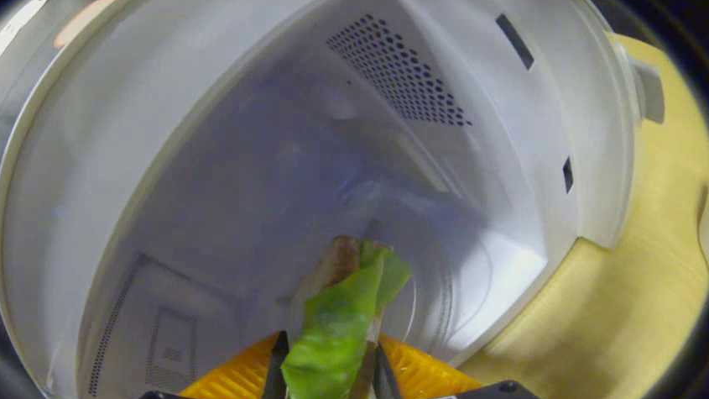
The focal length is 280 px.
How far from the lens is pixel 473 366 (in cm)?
14.8

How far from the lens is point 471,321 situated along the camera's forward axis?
141 mm

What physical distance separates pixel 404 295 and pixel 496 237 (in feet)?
0.270

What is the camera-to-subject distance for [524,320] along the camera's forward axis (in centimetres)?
15.1

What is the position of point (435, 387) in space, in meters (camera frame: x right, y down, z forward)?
(0.034, 0.077, 0.073)

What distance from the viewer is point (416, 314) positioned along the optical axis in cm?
16.6

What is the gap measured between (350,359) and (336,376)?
10 millimetres

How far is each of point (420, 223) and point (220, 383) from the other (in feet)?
0.650

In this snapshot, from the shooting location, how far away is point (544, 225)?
0.371 feet

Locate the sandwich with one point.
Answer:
(341, 332)

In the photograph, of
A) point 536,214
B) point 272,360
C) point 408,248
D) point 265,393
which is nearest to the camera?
point 265,393

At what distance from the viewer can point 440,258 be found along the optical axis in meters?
0.189

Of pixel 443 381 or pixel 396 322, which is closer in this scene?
pixel 443 381

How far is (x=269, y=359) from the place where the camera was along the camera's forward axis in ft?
0.305

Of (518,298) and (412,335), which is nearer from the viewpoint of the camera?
(518,298)

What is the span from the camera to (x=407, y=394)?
0.070 metres

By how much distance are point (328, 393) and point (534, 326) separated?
0.159 meters

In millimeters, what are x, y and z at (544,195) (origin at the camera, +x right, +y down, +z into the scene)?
(88, -5, 100)
